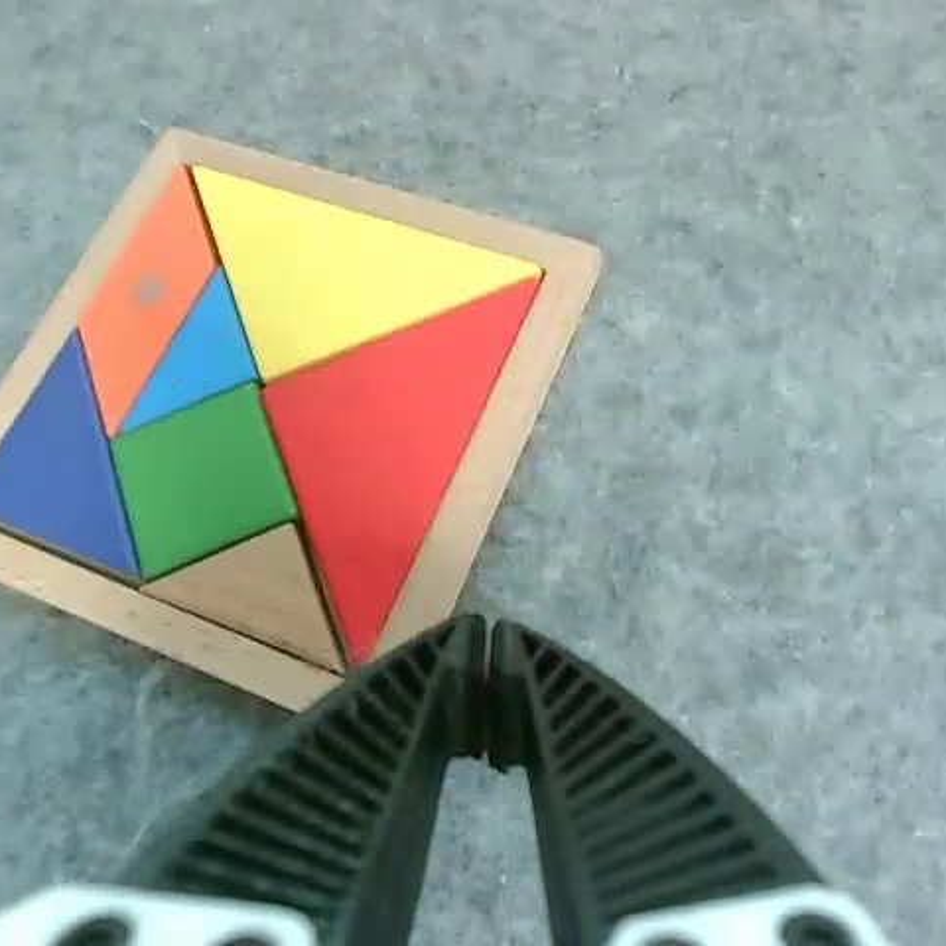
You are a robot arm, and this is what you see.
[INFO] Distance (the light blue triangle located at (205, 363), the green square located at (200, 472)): 27 mm
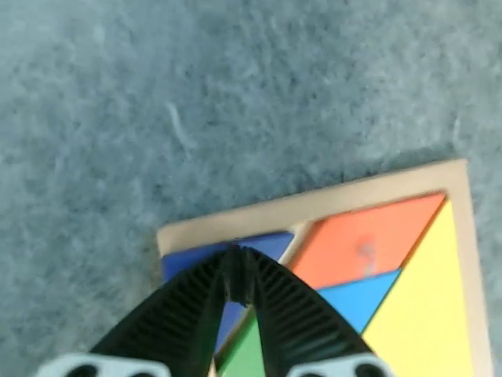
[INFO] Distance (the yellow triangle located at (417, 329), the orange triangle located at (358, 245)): 44 mm
